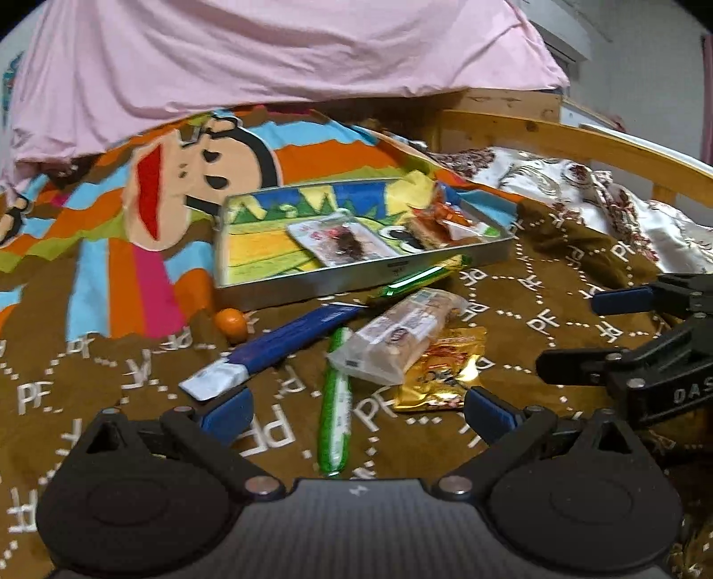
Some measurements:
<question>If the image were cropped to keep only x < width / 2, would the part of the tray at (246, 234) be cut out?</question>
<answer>No.</answer>
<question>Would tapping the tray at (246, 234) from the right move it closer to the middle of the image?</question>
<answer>No.</answer>
